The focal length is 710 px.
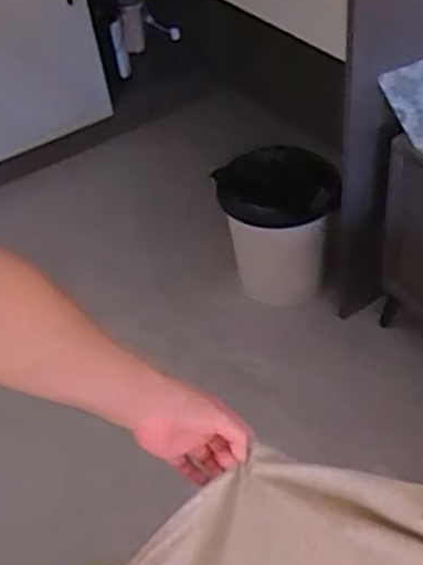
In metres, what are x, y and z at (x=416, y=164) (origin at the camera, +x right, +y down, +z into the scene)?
(0.361, -0.207, 1.214)

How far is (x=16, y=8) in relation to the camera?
205.7 centimetres

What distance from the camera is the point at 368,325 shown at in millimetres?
1571

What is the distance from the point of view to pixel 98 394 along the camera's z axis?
1.954 feet

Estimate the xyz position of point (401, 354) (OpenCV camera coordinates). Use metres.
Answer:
(0.409, 0.155, 1.488)

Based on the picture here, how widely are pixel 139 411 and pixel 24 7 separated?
172.8 centimetres

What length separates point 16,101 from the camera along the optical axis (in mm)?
2178

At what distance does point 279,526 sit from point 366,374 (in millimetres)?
881

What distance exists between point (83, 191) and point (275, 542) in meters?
1.521

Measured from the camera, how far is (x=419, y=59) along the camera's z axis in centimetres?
126.1

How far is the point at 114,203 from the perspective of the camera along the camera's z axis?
1.985 meters

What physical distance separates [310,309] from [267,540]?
1025mm

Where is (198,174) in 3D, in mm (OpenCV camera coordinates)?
(-32, -303, 2024)

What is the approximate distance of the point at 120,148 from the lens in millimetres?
2163

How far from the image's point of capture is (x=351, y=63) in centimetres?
125.6

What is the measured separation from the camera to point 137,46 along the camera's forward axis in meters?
2.433
